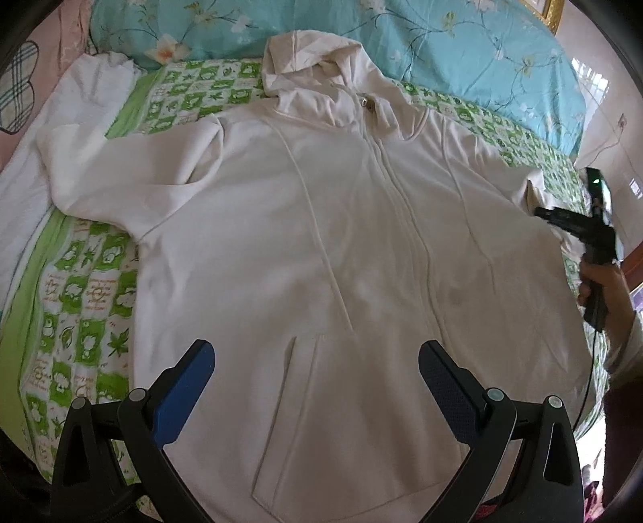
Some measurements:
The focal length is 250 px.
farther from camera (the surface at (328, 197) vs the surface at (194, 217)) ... the surface at (328, 197)
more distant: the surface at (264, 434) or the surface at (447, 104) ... the surface at (447, 104)
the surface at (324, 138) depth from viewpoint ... 29.3cm
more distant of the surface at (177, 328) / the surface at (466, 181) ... the surface at (466, 181)
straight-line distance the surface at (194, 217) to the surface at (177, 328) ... 10.2cm
